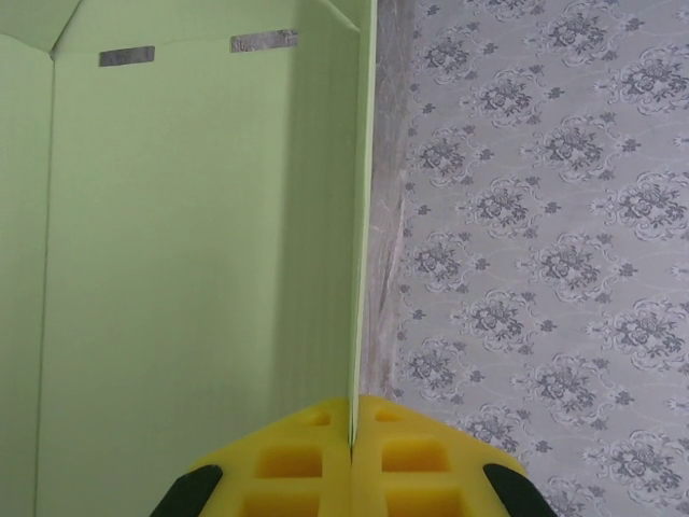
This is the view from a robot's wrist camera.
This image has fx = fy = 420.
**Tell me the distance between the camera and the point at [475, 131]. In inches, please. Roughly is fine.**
18 inches

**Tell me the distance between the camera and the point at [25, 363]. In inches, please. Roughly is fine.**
6 inches

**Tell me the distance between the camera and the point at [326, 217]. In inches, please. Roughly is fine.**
5 inches

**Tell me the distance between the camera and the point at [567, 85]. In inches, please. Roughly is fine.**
16 inches

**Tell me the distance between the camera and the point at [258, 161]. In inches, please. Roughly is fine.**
6 inches

